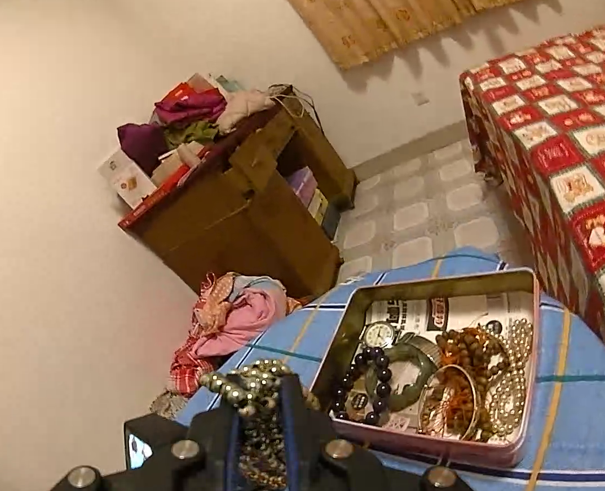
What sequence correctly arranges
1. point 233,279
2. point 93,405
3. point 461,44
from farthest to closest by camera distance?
1. point 461,44
2. point 233,279
3. point 93,405

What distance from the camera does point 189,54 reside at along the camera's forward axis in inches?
76.00

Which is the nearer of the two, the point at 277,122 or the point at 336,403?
the point at 336,403

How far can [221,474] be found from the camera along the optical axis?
0.061 meters

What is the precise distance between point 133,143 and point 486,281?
140.4 cm

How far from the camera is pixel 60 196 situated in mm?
1142

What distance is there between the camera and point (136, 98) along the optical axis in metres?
1.659

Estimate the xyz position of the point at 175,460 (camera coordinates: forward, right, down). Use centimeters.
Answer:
(6.1, -2.8, 4.8)

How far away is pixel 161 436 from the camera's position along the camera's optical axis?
0.614 ft

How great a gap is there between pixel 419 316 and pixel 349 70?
191.3 centimetres

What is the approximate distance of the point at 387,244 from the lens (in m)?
1.580

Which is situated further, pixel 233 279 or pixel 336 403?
pixel 233 279

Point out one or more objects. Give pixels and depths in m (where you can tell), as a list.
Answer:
- red patchwork cover (599,155)
- tiled floor (422,210): 1.620 m
- small wristwatch (378,334): 0.349 m

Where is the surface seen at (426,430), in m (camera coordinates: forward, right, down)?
(0.235, 0.108, 0.146)

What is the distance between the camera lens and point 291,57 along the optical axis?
6.120 ft

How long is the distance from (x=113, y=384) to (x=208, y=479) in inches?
52.05

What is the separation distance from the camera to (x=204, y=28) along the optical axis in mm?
1801

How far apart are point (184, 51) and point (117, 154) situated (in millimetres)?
1183
